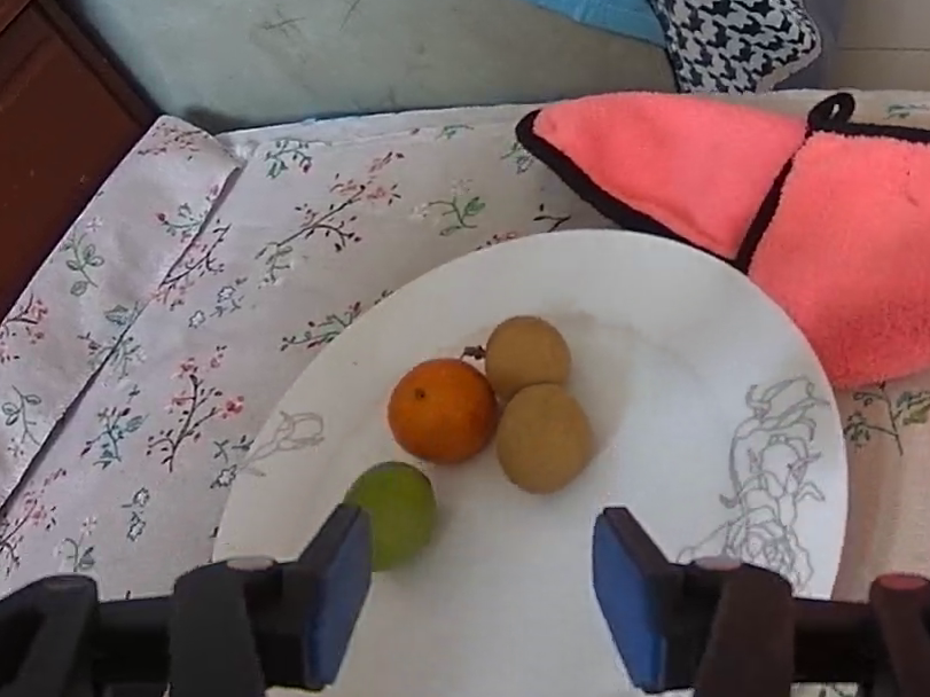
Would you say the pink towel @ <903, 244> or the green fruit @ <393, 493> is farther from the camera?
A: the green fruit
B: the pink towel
A

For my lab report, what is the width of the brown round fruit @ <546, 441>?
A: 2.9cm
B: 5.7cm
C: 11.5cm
A

